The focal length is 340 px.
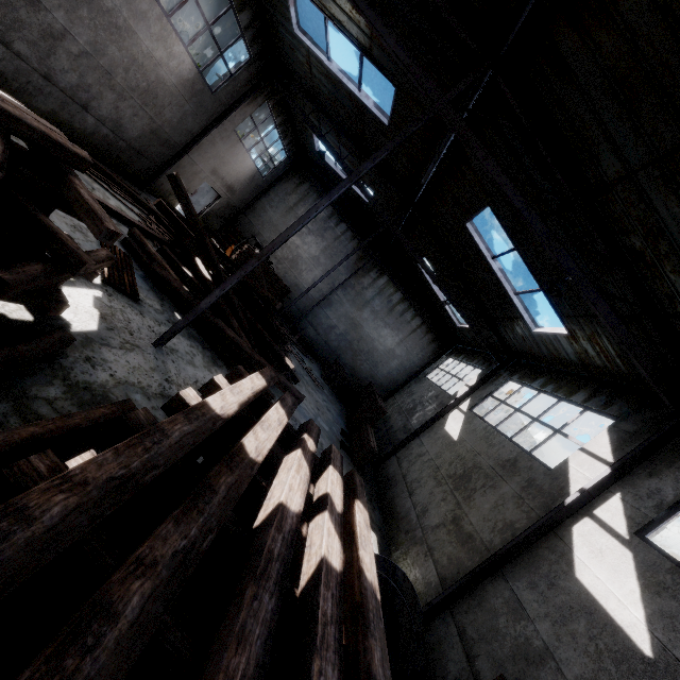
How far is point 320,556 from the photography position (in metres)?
2.66

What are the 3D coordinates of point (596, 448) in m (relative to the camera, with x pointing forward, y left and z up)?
(7.85, -5.93, -2.51)

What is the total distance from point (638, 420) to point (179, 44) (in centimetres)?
1654

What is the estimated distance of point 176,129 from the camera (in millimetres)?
13422

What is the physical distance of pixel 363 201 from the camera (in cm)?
1995

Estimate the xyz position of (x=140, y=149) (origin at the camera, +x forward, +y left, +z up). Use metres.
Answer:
(13.05, 7.64, 7.32)

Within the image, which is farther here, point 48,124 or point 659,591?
point 659,591

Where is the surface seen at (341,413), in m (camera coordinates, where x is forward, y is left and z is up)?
(17.66, -0.08, -3.83)

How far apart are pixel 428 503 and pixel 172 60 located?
1627 centimetres

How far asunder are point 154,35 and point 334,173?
11459mm

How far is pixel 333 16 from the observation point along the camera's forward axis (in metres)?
9.28

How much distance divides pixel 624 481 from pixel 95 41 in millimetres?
16495

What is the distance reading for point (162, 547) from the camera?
1550 mm

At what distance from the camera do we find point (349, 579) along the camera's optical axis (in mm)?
3031

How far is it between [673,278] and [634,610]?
536cm

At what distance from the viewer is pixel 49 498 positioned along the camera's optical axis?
1297 mm

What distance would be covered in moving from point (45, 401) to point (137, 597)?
3.78 m

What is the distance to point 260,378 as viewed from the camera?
4.27 m

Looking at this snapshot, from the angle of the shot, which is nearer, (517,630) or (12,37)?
(517,630)

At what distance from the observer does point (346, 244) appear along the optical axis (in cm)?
2258

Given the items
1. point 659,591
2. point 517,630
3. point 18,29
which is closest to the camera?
point 659,591

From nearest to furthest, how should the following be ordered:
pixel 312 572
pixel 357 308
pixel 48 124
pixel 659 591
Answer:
pixel 312 572, pixel 48 124, pixel 659 591, pixel 357 308

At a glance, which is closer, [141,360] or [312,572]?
[312,572]
